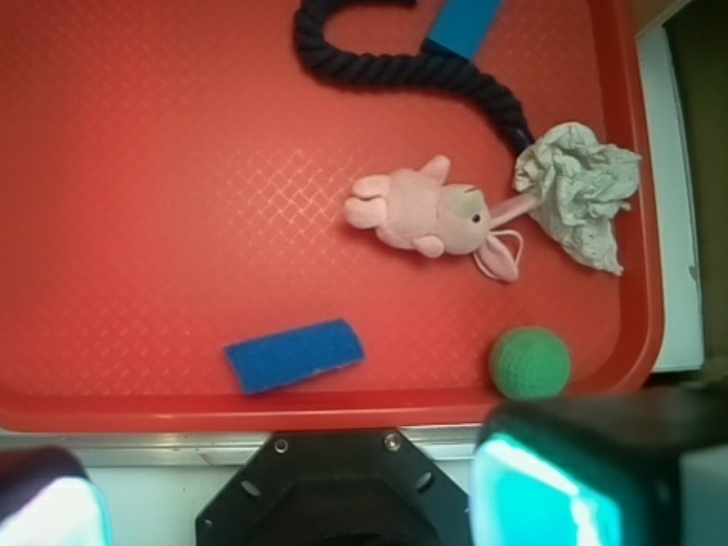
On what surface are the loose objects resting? A red, textured tray.
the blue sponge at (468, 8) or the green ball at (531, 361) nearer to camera the green ball
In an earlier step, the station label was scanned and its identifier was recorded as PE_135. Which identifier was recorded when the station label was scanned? The recorded station identifier was PE_135.
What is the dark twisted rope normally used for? A rope is normally used for tying, pulling or securing things.
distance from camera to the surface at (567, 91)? approximately 324mm
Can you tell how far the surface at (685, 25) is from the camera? approximately 338mm
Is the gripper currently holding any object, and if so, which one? The gripper does not appear to be holding any object.
